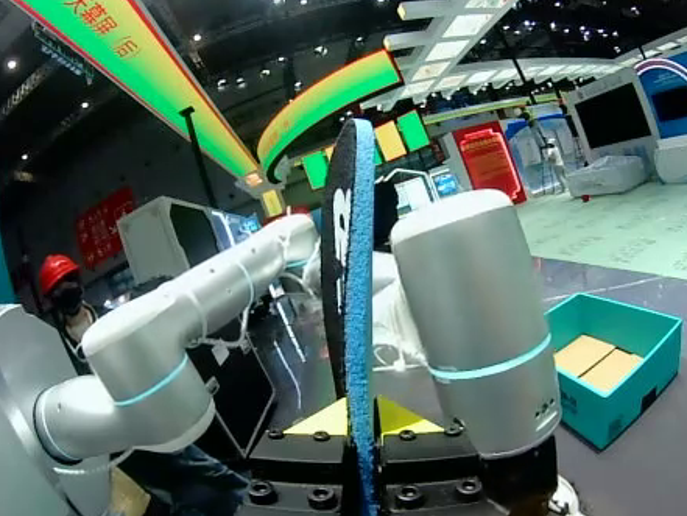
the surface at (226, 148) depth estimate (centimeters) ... 780
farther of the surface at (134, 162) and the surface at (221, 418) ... surface at (134, 162)
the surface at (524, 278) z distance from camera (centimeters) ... 18
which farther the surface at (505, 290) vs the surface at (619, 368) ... surface at (619, 368)
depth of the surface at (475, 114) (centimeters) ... 887
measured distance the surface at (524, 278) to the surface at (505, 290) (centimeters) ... 2
